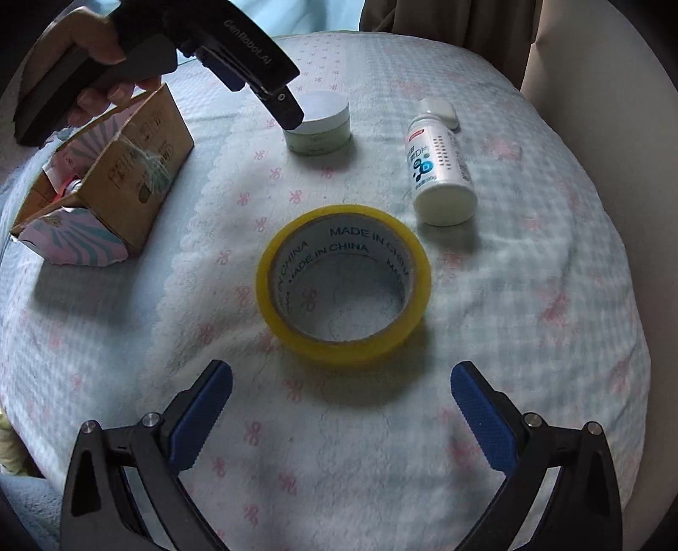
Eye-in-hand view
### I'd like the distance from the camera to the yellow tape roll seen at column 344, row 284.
6.7 inches

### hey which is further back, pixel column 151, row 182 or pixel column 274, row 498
pixel column 151, row 182

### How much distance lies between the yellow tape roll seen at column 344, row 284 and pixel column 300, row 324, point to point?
1.5 inches

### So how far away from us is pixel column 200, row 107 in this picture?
11.2 inches

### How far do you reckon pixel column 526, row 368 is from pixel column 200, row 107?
19.7 inches

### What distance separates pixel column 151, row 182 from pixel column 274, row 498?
11.0 inches

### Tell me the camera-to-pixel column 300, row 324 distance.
6.4 inches

